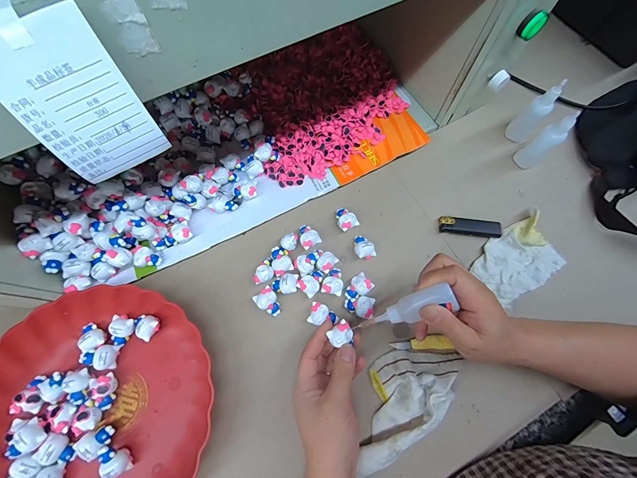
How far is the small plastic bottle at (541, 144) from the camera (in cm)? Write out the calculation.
Edge pixels: (516, 165), (578, 112)
Actual size ≈ 11.2 cm
Size in the image = sqrt((578 - 516)^2 + (165 - 112)^2) = 82 px
Focal length ≈ 270 px
Depth = focal length * actual size / size in the image = 270 * 11.2 / 82 = 36.9 cm
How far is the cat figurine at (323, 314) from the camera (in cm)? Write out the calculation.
Edge pixels: (310, 311), (337, 320)
Actual size ≈ 3.4 cm
Size in the image = sqrt((337 - 310)^2 + (320 - 311)^2) = 28 px
Depth = focal length * actual size / size in the image = 270 * 3.4 / 28 = 32.8 cm
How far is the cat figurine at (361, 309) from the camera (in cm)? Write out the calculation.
Edge pixels: (344, 303), (374, 303)
Actual size ≈ 3.7 cm
Size in the image = 374 - 344 = 30 px
Depth = focal length * actual size / size in the image = 270 * 3.7 / 30 = 33.3 cm
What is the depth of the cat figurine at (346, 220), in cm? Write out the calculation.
Edge pixels: (341, 208), (351, 228)
Actual size ≈ 3.1 cm
Size in the image = sqrt((351 - 341)^2 + (228 - 208)^2) = 22 px
Depth = focal length * actual size / size in the image = 270 * 3.1 / 22 = 38.0 cm
